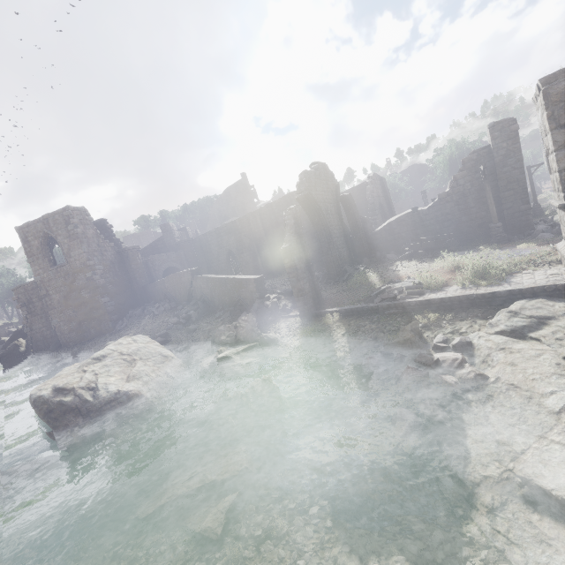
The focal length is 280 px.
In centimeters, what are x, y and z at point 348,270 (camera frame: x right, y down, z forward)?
(422, -76, 1811)

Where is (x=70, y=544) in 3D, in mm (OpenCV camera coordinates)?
(-5499, 6779, 7316)

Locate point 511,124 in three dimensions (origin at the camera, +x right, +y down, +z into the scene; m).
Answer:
(13.41, -9.27, 16.53)

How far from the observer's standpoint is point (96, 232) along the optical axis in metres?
25.9

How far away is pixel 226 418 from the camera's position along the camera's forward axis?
9.66 m

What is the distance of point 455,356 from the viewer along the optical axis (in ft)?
25.7

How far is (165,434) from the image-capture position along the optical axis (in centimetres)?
1088

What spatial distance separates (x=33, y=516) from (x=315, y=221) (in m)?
16.9

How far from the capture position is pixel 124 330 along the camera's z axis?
923 inches

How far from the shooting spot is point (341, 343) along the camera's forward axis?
37.3ft

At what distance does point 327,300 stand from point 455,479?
10.3 m

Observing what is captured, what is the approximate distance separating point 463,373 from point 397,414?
1991 millimetres

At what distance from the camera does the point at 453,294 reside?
10.4 m

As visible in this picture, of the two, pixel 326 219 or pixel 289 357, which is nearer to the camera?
pixel 289 357

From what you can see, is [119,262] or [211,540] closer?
[211,540]

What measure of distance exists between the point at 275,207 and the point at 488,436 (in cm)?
2386

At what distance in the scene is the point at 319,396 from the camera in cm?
947

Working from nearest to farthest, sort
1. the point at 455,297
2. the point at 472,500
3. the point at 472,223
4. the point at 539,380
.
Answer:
the point at 472,500
the point at 539,380
the point at 455,297
the point at 472,223

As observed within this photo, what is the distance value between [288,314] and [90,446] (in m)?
9.88

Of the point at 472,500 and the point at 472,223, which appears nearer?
the point at 472,500

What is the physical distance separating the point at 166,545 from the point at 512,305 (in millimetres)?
11372

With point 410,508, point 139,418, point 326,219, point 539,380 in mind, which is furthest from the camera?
point 326,219

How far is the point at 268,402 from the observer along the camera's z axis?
9.19 m
